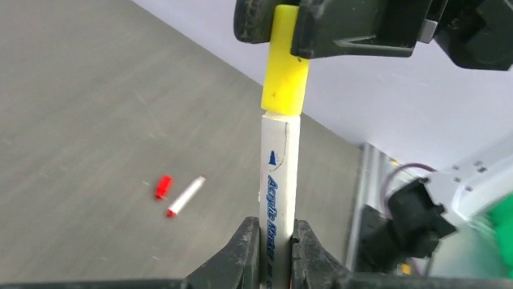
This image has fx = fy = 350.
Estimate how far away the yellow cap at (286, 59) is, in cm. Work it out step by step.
Real size ≈ 1.1 cm
Edge pixels: (268, 57), (308, 63)
Apparent size = √((308 - 268)² + (63 - 57)²) = 40 px
Distance = focal length × real size / apparent size = 350 × 1.1 / 40 = 9.6 cm
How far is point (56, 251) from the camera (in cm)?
33.7
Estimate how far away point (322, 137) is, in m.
0.72
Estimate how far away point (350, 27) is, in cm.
10.5
